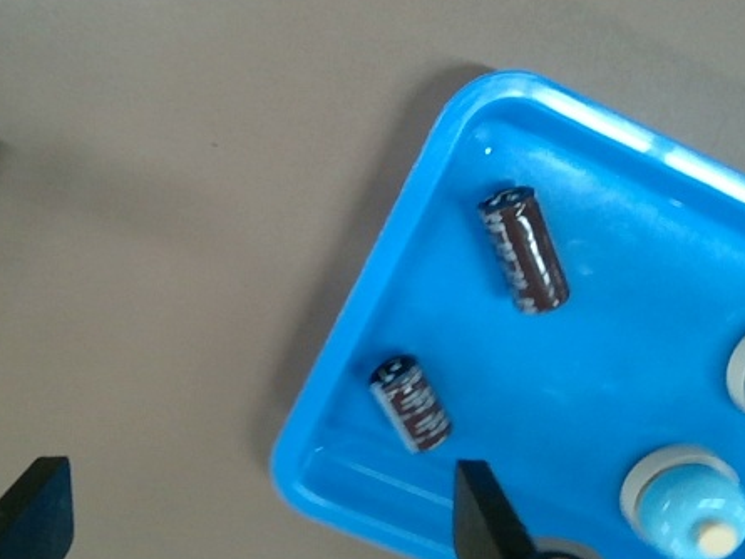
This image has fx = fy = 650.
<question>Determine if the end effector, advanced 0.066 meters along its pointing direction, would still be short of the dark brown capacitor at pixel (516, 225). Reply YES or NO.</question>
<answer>YES</answer>
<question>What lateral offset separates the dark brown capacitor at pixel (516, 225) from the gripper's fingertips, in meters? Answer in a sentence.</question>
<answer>For the fingers to line up with the dark brown capacitor at pixel (516, 225), the hand should shift 0.114 meters to the right.</answer>
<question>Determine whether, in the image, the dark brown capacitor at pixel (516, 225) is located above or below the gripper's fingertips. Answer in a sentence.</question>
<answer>The dark brown capacitor at pixel (516, 225) appears above the gripper's fingertips in the image.</answer>
